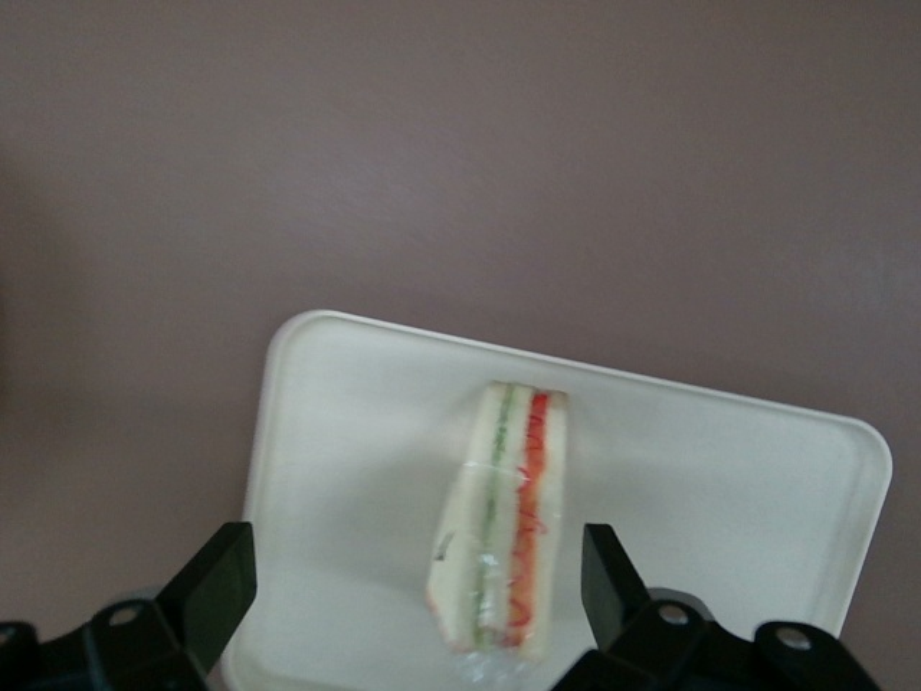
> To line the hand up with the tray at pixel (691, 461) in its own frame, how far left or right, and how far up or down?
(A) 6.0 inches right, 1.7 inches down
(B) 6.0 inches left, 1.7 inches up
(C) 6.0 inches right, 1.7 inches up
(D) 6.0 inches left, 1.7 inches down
A
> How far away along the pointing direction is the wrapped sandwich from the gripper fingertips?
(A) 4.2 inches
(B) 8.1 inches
A
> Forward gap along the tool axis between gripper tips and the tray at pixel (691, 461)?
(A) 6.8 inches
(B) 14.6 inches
A
